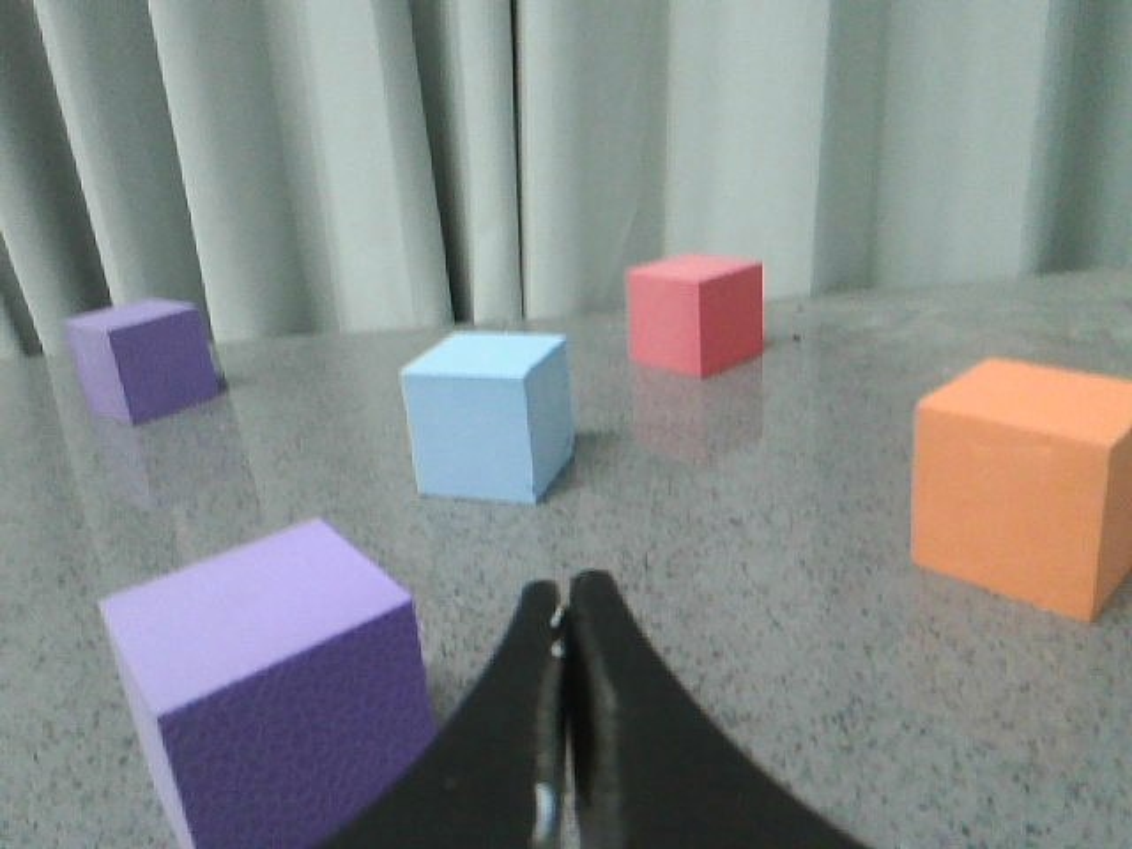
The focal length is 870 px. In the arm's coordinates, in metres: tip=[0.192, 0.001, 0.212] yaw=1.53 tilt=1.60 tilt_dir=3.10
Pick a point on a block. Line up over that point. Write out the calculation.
Block: at (1023, 446)
Going straight down, the gripper lands: below the picture
Offset right in the picture ~ 0.137 m
Offset up in the picture ~ 0.159 m
Picture right, in the arm's axes = (cos(yaw), sin(yaw)) = (cos(1.53), sin(1.53)) = (0.041, 0.999)
Picture up, in the arm's axes = (-sin(yaw), cos(yaw)) = (-0.999, 0.041)
Move = offset right * picture right + offset up * picture up = 0.137 * (0.041, 0.999) + 0.159 * (-0.999, 0.041) = (-0.153, 0.143) m
New position = tip + move = (0.192, 0.001) + (-0.153, 0.143) = (0.039, 0.144) m
Distance to move = sqrt((-0.153)**2 + 0.143**2) = 0.209 m
Lined up before moving (within 0.02 m)? 0.209 >= 0.02, so no
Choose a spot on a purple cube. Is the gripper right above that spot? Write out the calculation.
Purple cube: at (269, 658)
Going straight down, the gripper lands: below the picture
Offset right in the picture ~ -0.074 m
Offset up in the picture ~ 0.067 m
Picture right, in the arm's axes = (cos(yaw), sin(yaw)) = (cos(1.53), sin(1.53)) = (0.041, 0.999)
Picture up, in the arm's axes = (-sin(yaw), cos(yaw)) = (-0.999, 0.041)
Move = offset right * picture right + offset up * picture up = -0.074 * (0.041, 0.999) + 0.067 * (-0.999, 0.041) = (-0.070, -0.071) m
New position = tip + move = (0.192, 0.001) + (-0.070, -0.071) = (0.122, -0.070) m
Distance to move = sqrt((-0.070)**2 + (-0.071)**2) = 0.100 m
Lined up (within 0.02 m)? 0.100 >= 0.02, so no
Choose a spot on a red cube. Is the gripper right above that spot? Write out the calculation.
Red cube: at (694, 301)
Going straight down, the gripper lands: below the picture
Offset right in the picture ~ 0.067 m
Offset up in the picture ~ 0.407 m
Picture right, in the arm's axes = (cos(yaw), sin(yaw)) = (cos(1.53), sin(1.53)) = (0.041, 0.999)
Picture up, in the arm's axes = (-sin(yaw), cos(yaw)) = (-0.999, 0.041)
Move = offset right * picture right + offset up * picture up = 0.067 * (0.041, 0.999) + 0.407 * (-0.999, 0.041) = (-0.404, 0.084) m
New position = tip + move = (0.192, 0.001) + (-0.404, 0.084) = (-0.212, 0.085) m
Distance to move = sqrt((-0.404)**2 + 0.084**2) = 0.413 m
Lined up (within 0.02 m)? 0.413 >= 0.02, so no
